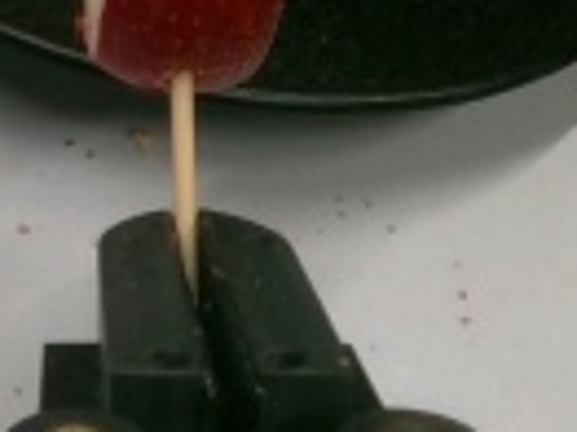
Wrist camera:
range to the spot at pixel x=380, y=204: 18.8 cm
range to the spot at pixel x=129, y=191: 17.2 cm
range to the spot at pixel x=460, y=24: 20.3 cm
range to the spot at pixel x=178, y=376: 7.7 cm
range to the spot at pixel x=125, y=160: 17.6 cm
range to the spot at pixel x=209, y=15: 9.9 cm
